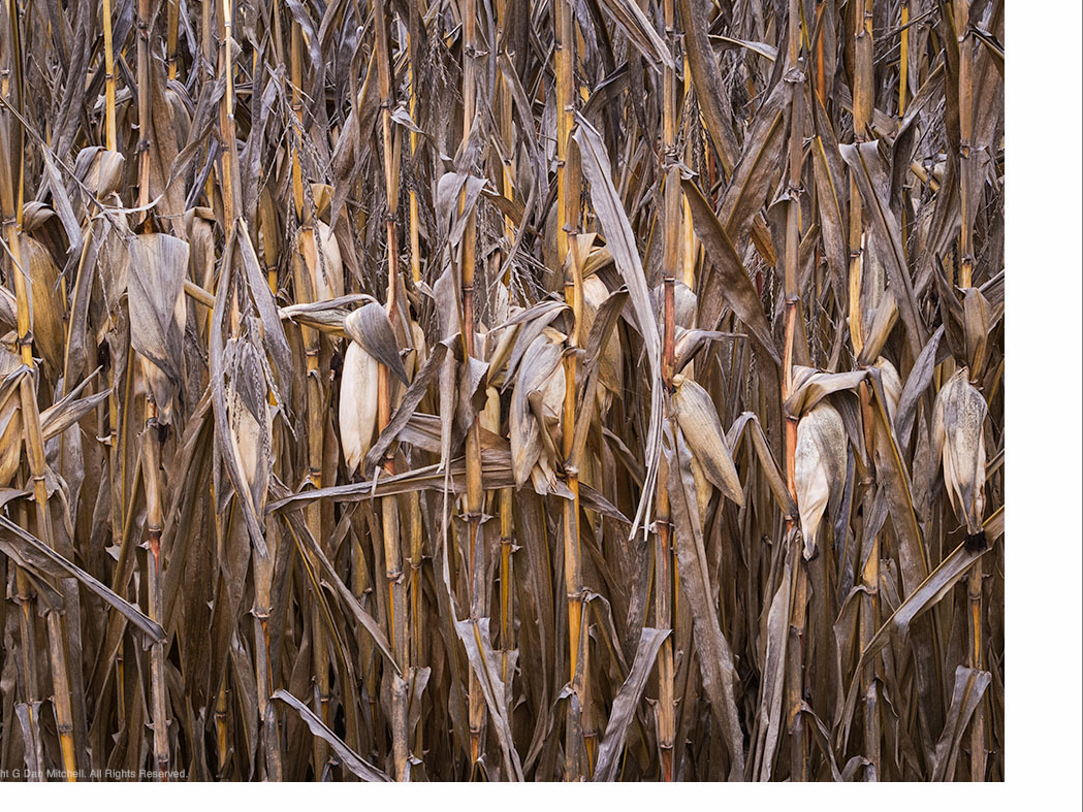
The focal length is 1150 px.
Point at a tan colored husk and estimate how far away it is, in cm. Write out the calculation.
Location: (961, 448)
Edges: (957, 370), (970, 532)
Span in pixels = √((970 − 957)² + (532 − 370)²) = 163 px
True span ≈ 22.9 cm
Depth = focal length × true span ÷ span in pixels = 1150 × 22.9 ÷ 163 = 161.6 cm
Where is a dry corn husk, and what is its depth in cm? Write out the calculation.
Location: (158, 312)
Edges: (156, 234), (160, 421)
Span in pixels = √((160 − 156)² + (421 − 234)²) = 187 px
True span ≈ 26.2 cm
Depth = focal length × true span ÷ span in pixels = 1150 × 26.2 ÷ 187 = 161.1 cm
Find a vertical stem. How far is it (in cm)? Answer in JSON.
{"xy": [787, 391], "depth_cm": 160.0}
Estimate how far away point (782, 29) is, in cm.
159.7
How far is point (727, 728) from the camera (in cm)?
161.8
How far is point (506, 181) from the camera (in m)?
1.59
